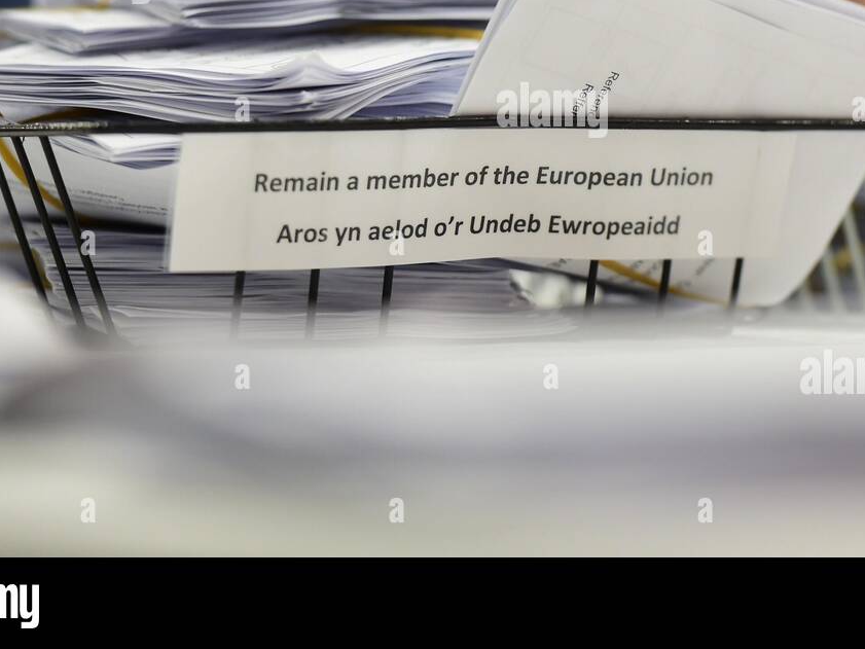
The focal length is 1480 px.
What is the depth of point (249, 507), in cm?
48.0
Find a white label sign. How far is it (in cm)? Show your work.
Position in the image: (473, 197)
Endpoints: (174, 208), (784, 186)
Apparent size = sqrt((784 - 174)**2 + (208 - 186)**2) = 610 px
True size ~ 20.3 cm
Distance = focal length * true size / apparent size = 1480 * 20.3 / 610 = 49.3 cm
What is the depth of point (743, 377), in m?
0.51
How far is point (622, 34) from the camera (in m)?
0.50
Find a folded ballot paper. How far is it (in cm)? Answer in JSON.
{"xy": [700, 68], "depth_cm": 50.7}
